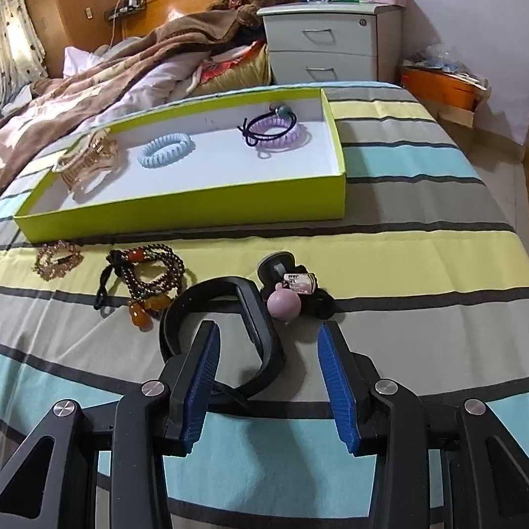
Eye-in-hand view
Operator: If the robot picked up the pink ball, would it need to carry it left or right to reach the striped cloth at (427, 270)?
[A] left [B] right
Robot: [B] right
Operator: Is the pink ball too wide to be grasped by fingers that can open only to 3 cm?
[A] No [B] Yes
Robot: [A] No
Operator: To get the pink ball to the black headband, which way does it have to go in the frame: down or up?
[A] down [B] up
Robot: [A] down
